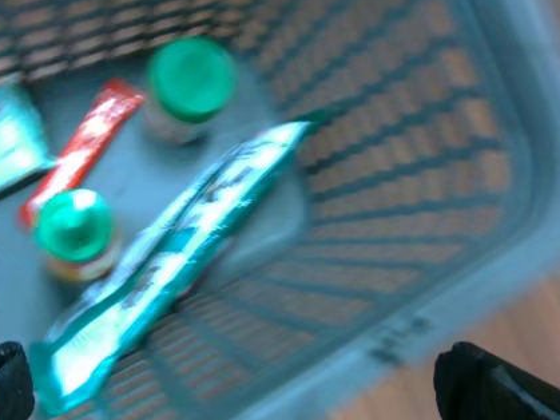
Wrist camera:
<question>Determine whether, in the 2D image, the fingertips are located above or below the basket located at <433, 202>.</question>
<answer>below</answer>
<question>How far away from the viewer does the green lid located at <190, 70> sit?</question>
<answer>337 mm</answer>
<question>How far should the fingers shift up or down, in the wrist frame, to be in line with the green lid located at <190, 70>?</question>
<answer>23 mm up</answer>
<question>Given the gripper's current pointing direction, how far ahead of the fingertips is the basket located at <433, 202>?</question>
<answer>204 mm</answer>
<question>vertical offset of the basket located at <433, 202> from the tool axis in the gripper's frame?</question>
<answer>55 mm down</answer>
